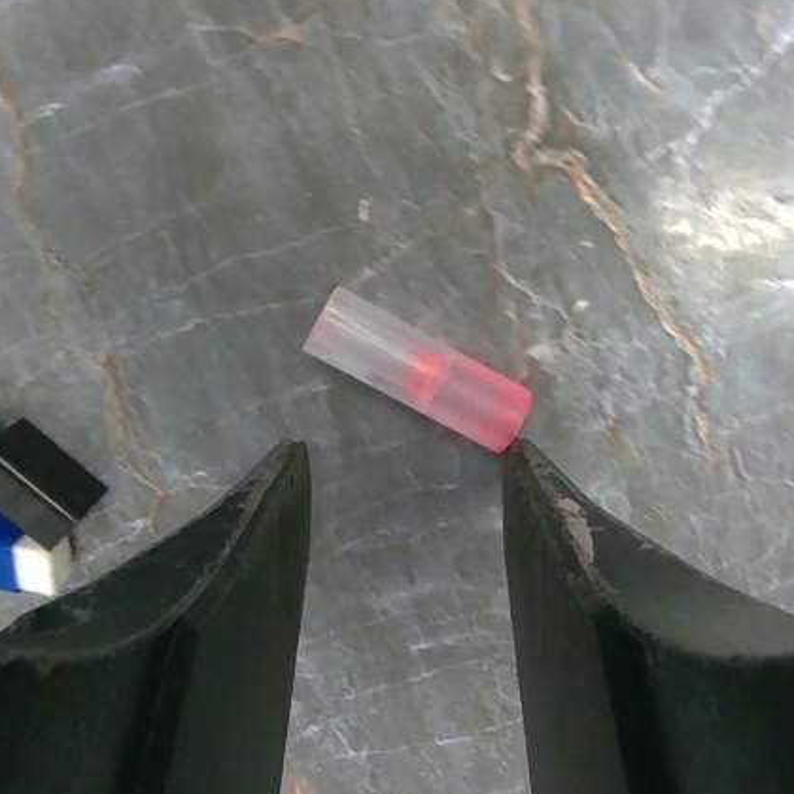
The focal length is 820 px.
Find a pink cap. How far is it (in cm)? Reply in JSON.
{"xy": [365, 343], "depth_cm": 14.4}
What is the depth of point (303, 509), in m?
0.13
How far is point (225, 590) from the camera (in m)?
0.08
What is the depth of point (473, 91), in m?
0.13
